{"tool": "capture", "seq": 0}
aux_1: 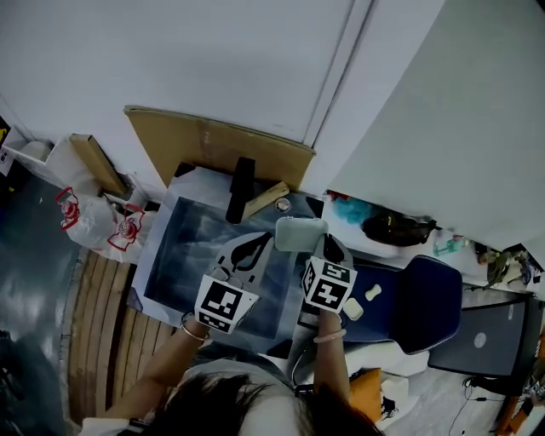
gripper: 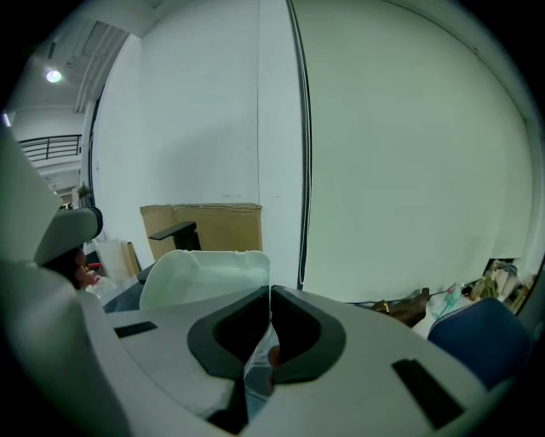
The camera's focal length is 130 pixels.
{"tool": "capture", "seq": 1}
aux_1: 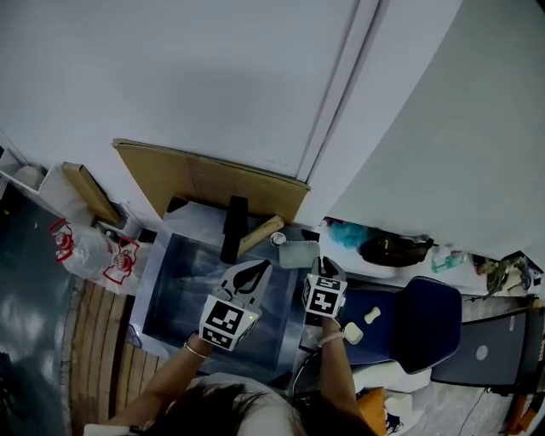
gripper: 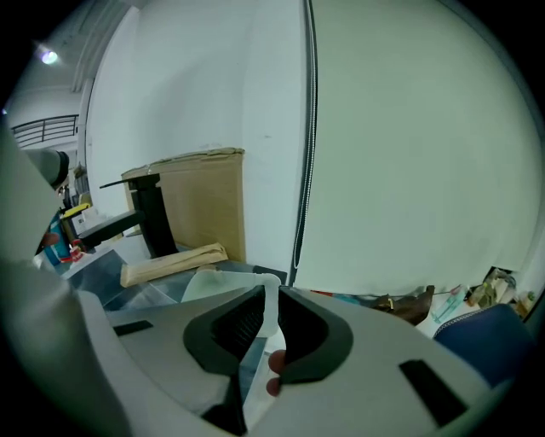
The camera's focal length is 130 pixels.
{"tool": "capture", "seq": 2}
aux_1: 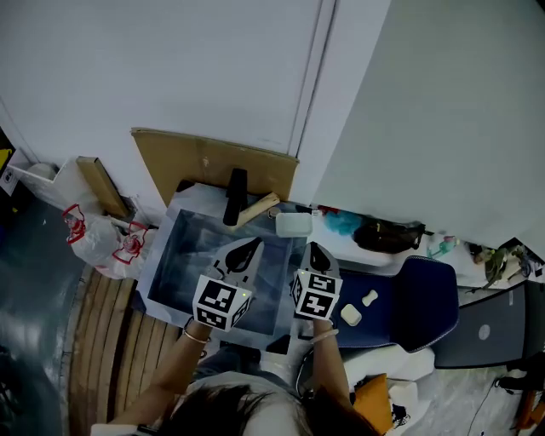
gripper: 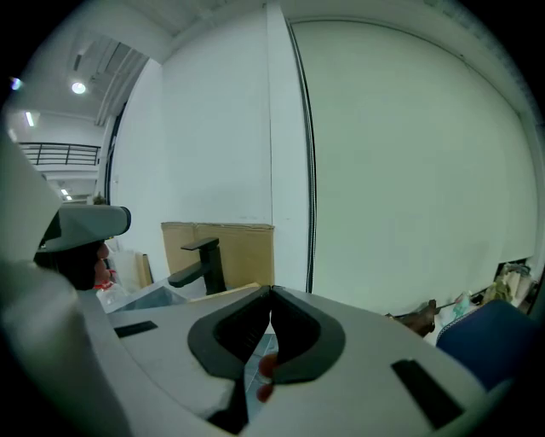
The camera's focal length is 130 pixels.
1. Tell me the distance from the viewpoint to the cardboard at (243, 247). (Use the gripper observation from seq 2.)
37.9 cm
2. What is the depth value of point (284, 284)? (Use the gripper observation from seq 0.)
33.1 cm
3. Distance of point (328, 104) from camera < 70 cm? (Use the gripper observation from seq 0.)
yep
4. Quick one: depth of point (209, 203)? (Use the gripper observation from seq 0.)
35.5 cm
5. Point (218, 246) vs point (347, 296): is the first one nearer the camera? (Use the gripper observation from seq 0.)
yep
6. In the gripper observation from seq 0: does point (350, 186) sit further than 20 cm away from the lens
yep
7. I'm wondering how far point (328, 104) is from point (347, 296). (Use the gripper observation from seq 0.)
82.2 cm
